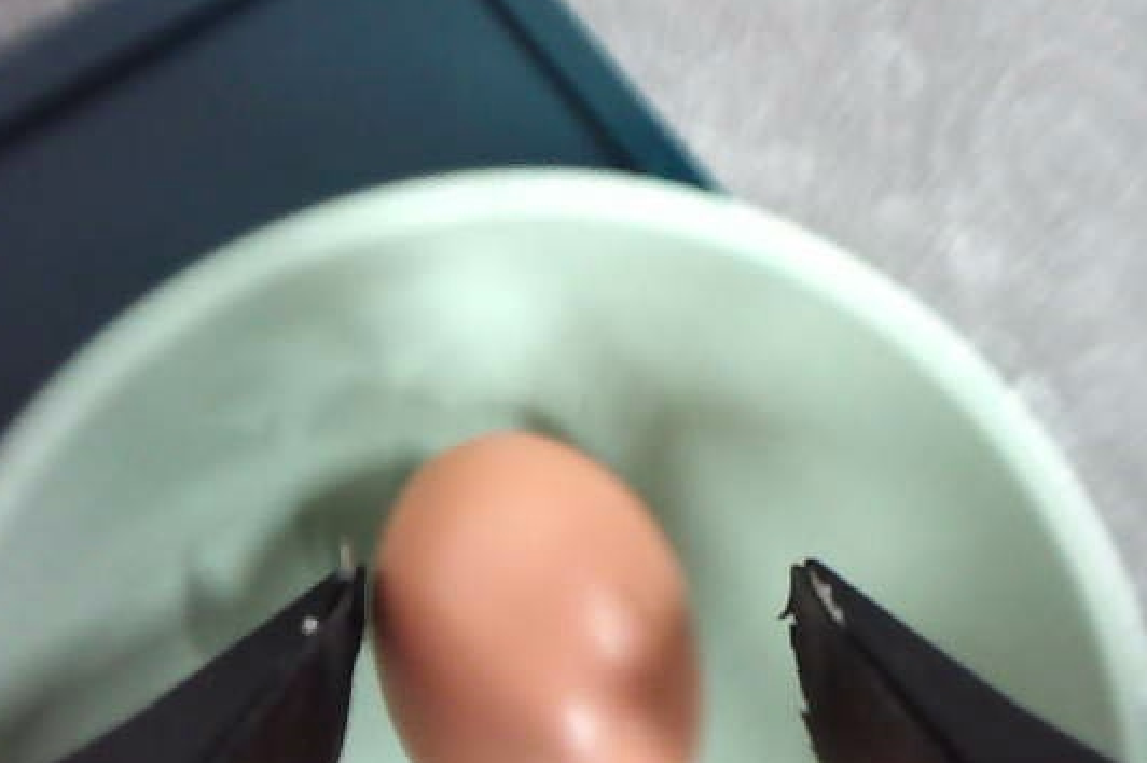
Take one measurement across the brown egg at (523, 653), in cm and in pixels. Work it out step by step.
Actual span ~ 3.8 cm
Edge pixels: (383, 678), (689, 625)
Span in the image = sqrt((689 - 383)**2 + (678 - 625)**2) = 311 px
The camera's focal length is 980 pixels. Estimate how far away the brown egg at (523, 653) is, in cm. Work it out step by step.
Distance from the camera = focal length * actual span / span in the image = 980 * 3.8 / 311 = 12.0 cm
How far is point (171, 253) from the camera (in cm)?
16.9
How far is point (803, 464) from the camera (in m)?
0.140
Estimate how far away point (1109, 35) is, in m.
0.215
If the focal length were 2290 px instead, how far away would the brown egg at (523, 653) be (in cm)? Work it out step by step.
Distance from the camera = focal length * actual span / span in the image = 2290 * 3.8 / 311 = 28.0 cm
